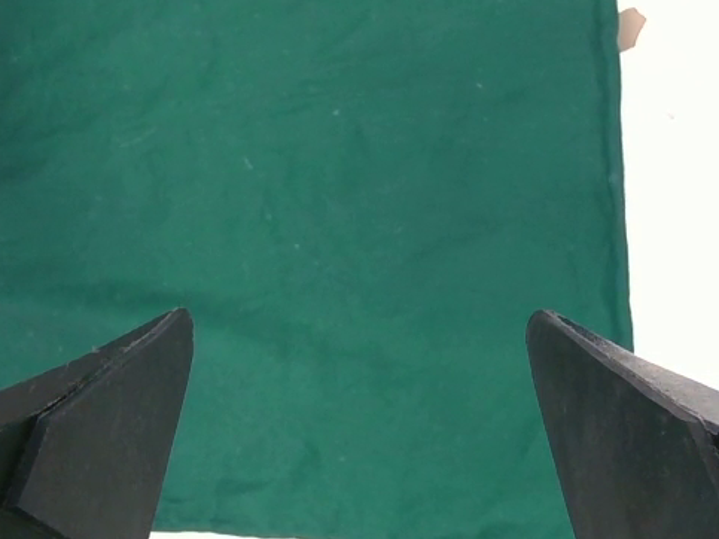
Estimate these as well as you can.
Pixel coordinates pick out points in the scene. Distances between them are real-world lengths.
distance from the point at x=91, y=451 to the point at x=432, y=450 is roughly 11.0 in
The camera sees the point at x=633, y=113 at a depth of 10.0 in.
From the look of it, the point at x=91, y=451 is 3.8 in from the camera.
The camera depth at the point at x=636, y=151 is 10.2 in.
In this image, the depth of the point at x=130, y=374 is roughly 4.4 in.
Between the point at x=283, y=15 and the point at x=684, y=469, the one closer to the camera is the point at x=684, y=469.
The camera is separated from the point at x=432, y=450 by 13.7 in.
